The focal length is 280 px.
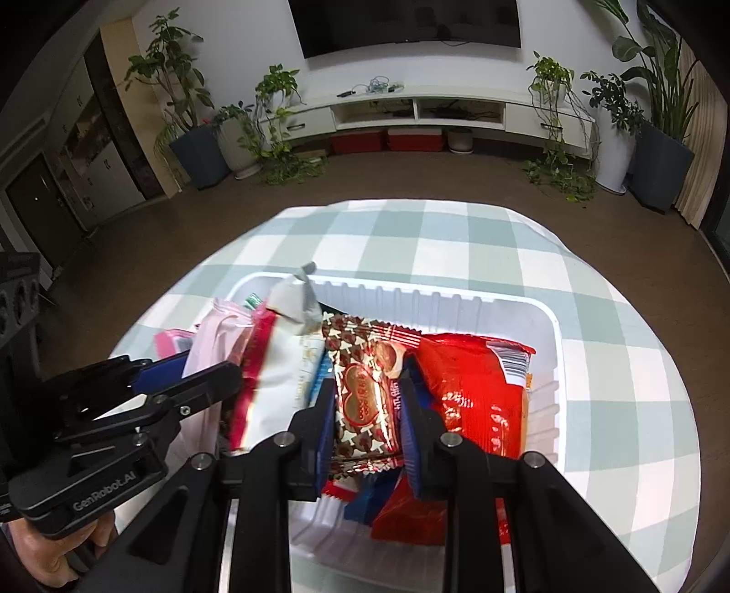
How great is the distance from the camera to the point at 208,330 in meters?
0.152

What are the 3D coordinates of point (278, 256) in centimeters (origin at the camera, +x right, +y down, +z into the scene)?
(-10.2, -7.0, 30.9)

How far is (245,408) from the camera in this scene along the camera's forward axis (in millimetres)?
145

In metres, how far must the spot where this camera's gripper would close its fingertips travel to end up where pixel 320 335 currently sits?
0.069

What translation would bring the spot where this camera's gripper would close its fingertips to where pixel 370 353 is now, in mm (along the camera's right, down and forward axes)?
(1, -20, -5)

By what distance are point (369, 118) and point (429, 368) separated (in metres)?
1.856

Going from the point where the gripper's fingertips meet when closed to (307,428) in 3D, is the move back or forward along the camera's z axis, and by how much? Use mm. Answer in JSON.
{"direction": "back", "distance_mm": 46}

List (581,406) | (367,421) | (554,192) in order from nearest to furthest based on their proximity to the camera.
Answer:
(367,421) < (581,406) < (554,192)

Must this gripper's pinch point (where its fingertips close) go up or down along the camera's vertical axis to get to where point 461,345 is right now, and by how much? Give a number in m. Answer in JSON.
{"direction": "up", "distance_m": 0.022}

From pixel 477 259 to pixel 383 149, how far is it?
1748 millimetres

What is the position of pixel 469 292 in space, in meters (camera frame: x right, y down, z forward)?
(0.077, -0.018, 0.197)

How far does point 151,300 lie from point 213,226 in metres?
0.592

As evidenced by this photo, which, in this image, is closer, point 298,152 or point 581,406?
point 581,406

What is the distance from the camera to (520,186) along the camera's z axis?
1.179m

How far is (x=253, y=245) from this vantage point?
1.098 feet

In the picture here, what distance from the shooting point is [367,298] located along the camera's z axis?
225mm

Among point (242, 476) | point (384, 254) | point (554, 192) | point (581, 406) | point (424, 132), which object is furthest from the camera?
point (424, 132)

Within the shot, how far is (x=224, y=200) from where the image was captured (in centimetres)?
169.8

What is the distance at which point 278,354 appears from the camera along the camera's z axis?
0.553ft

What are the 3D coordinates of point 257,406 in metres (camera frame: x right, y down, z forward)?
(-0.062, 0.052, 0.147)

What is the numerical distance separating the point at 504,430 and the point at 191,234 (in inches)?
76.43

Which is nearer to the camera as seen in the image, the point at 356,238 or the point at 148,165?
the point at 356,238

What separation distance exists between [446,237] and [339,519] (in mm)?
274

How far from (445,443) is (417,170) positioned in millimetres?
1584

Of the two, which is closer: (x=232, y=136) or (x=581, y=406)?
(x=581, y=406)

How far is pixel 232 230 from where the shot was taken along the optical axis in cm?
138.6

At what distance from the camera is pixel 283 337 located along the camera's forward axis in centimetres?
17.7
